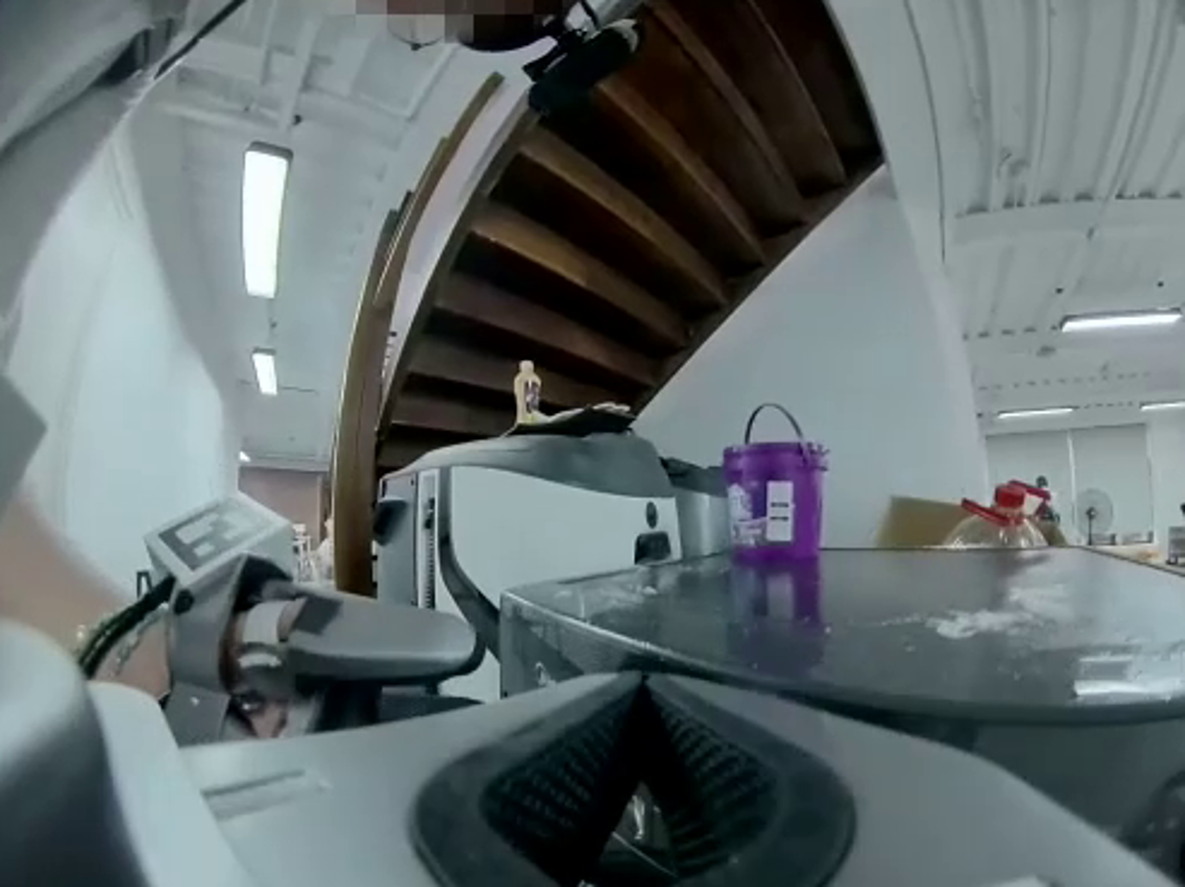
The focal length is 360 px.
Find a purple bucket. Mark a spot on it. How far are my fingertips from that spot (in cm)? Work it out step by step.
Where the fingertips would meet: pixel (625, 667), depth ≈ 10.7 cm
Purple bucket: pixel (772, 479), depth ≈ 49.5 cm
Ahead = object depth − fingertip depth = 49.5 − 10.7 = 38.8 cm
Right of the fingertips ≈ 18.4 cm
Down from the fingertips ≈ -7.9 cm
Distance = √(ahead² + right² + down²) = √(38.8² + 18.4² + (-7.9)²) = 43.7 cm
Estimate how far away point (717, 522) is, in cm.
119.9
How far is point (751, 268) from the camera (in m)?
1.540
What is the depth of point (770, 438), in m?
1.582
